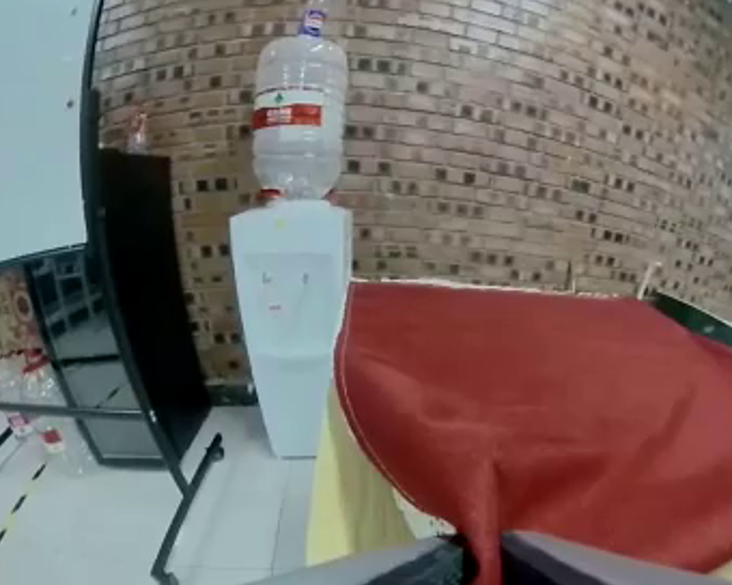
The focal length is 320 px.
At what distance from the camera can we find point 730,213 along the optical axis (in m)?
1.137

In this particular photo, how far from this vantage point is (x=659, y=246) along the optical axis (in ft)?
4.043

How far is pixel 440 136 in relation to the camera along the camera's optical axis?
118.8 cm

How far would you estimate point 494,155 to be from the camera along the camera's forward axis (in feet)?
3.911

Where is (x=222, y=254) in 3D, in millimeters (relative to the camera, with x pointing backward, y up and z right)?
(-1334, 155, -552)

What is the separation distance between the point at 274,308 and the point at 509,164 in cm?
98.5

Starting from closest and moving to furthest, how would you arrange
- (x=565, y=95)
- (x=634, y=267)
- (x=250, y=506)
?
1. (x=250, y=506)
2. (x=565, y=95)
3. (x=634, y=267)

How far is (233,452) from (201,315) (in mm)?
567

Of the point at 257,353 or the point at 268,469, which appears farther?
the point at 268,469

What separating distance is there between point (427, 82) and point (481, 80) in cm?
19.6

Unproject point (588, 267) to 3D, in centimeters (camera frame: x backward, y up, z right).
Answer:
(-129.3, 16.5, 99.8)

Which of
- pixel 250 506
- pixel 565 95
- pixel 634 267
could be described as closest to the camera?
pixel 250 506

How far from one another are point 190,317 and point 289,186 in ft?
2.559

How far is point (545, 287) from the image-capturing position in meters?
1.332

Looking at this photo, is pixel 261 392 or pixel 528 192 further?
pixel 528 192

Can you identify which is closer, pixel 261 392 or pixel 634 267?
pixel 261 392

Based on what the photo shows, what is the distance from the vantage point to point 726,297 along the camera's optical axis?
127.2 cm

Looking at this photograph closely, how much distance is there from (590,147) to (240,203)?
138.3 cm

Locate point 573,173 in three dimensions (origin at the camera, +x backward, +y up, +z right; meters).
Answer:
(-1.184, 0.548, 0.808)

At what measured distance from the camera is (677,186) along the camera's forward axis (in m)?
1.143

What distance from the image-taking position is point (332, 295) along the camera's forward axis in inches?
37.80

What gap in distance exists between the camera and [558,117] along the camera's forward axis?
112.8cm

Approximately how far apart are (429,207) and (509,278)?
451 mm
